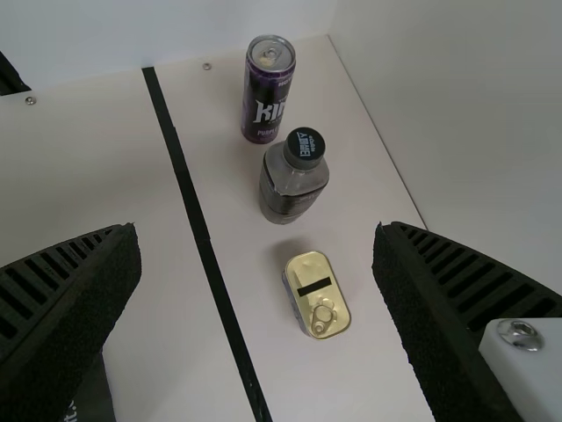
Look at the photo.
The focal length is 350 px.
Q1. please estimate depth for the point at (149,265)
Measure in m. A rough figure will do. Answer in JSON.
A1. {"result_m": 0.43}

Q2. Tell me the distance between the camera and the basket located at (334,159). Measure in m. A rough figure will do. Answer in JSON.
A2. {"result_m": null}

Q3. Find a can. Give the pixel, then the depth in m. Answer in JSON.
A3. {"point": [265, 102], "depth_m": 0.42}

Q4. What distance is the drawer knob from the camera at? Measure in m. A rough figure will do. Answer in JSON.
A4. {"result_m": null}

